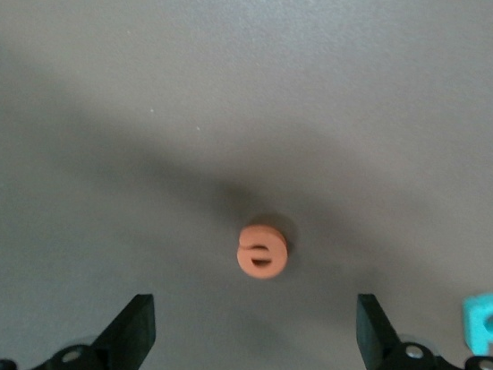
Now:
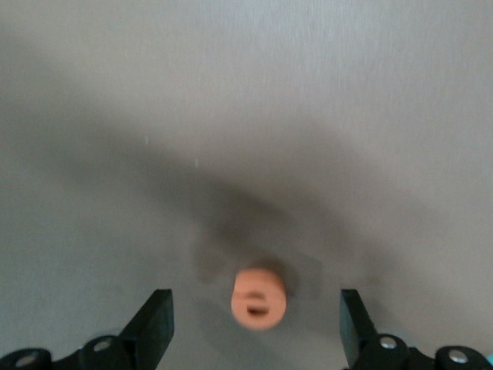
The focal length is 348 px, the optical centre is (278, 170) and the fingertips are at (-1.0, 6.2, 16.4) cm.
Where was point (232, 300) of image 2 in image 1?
[237, 252]
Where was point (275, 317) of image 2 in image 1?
[277, 267]
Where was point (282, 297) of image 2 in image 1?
[283, 249]
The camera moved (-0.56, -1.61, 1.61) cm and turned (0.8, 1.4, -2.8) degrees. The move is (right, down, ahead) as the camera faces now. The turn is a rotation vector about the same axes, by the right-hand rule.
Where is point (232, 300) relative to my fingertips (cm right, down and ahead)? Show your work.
In image 1: (237, 252)
Lens distortion: small
Corrected for the turn = (237, 252) rotated by (-0.8, -1.4, 2.8) degrees = (224, 255)
Parallax in y = 255 − 300 = -45 px
Pixels from centre = 255 − 170 = 85 px
Depth = (focal length × move down − pixels from centre × move ahead) / parallax = (348 × (-1.61) − 85 × 1.61) / (-45) = (-560.28 − 136.85) / (-45) = -697.13 / (-45) = 15.5 cm
Right of the camera = (x − centre x) × depth / focal length = (232 − 278) × 15.5 / 348 = -2.0 cm
Down from the camera = (y − centre y) × depth / focal length = (300 − 170) × 15.5 / 348 = 5.8 cm
Offset = (right, down, depth) − fingertips = (-2.0, 5.8, 15.5) − (-1.0, 6.2, 16.4) = (-1.0, -0.4, -0.9) cm
Between the fingers? yes
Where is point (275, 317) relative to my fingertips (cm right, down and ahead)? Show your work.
In image 1: (277, 267)
Lens distortion: small
Corrected for the turn = (277, 267) rotated by (-0.8, -1.4, 2.8) degrees = (264, 272)
Parallax in y = 272 − 317 = -45 px
Pixels from centre = 272 − 170 = 102 px
Depth = (focal length × move down − pixels from centre × move ahead) / parallax = (348 × (-1.61) − 102 × 1.61) / (-45) = (-560.28 − 164.22) / (-45) = -724.5 / (-45) = 16.1 cm
Right of the camera = (x − centre x) × depth / focal length = (275 − 278) × 16.1 / 348 = -0.1 cm
Down from the camera = (y − centre y) × depth / focal length = (317 − 170) × 16.1 / 348 = 6.8 cm
Offset = (right, down, depth) − fingertips = (-0.1, 6.8, 16.1) − (-1.0, 6.2, 16.4) = (0.9, 0.6, -0.3) cm
Between the fingers? yes
